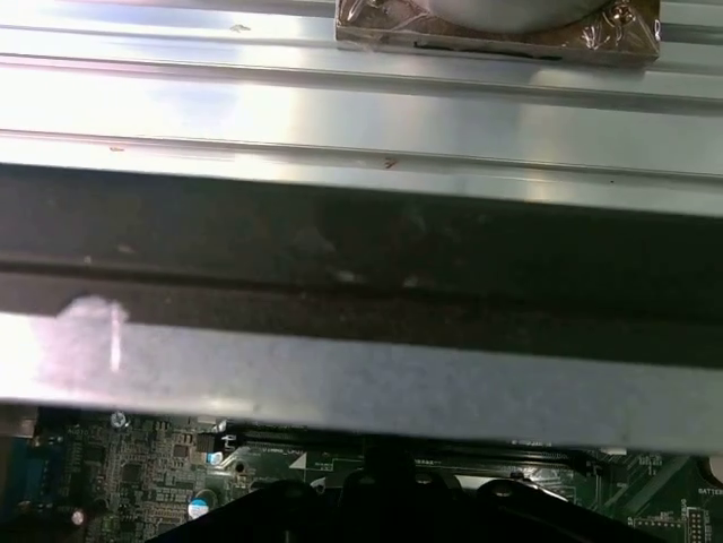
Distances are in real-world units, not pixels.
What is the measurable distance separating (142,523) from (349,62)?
226 mm

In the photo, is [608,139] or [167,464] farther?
[608,139]

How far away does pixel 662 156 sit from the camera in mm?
218

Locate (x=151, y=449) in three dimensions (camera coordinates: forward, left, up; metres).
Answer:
(0.179, 0.084, -0.069)

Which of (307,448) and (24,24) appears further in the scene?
(24,24)

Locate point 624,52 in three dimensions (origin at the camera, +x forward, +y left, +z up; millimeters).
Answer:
(219, -131, 112)

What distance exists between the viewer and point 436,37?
0.723ft

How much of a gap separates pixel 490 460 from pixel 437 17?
20.7cm

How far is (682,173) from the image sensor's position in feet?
0.710

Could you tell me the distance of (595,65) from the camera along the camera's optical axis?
0.741 ft

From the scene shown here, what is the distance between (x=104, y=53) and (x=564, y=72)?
0.228 meters

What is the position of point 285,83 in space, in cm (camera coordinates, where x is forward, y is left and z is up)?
(22.1, 3.7, 9.6)

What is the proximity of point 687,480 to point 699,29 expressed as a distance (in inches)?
8.61

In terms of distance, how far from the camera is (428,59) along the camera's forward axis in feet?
0.740

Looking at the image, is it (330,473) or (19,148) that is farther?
(19,148)

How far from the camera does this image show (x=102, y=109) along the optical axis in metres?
0.212

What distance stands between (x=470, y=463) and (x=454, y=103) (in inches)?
6.60

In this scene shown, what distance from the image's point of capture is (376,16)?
0.220 m

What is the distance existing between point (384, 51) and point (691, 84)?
0.513ft

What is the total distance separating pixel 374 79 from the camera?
0.224 meters

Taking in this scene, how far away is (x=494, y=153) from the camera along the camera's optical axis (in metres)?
0.220
